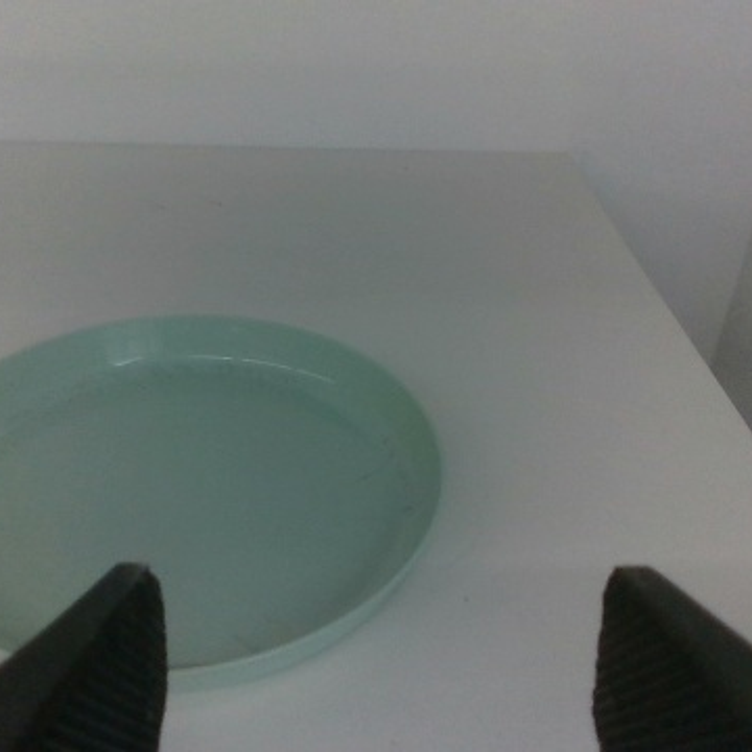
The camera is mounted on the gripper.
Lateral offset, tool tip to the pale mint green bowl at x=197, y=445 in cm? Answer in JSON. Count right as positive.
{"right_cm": -6.0}
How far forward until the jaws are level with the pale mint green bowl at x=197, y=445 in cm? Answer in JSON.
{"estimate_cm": 22.9}
